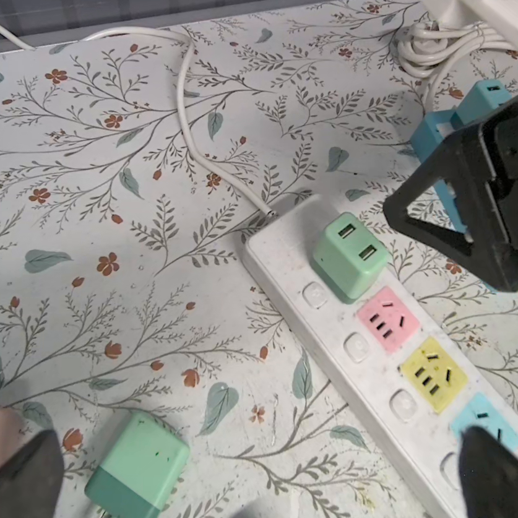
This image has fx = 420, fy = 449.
**Question:** Considering the location of the plug @ [129, 488], what displacement along the camera's left/right, up/down and forward/back would the green adapter @ [348, 254] need to reach it? I need it in centimeters. Use signs: + is right and up and forward. Format: JSON
**Answer:** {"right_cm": -12.4, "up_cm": -11.6, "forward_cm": -2.8}

**Question:** With an aperture of 9 centimeters, is the gripper too narrow for the green adapter? Format: JSON
**Answer:** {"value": false}

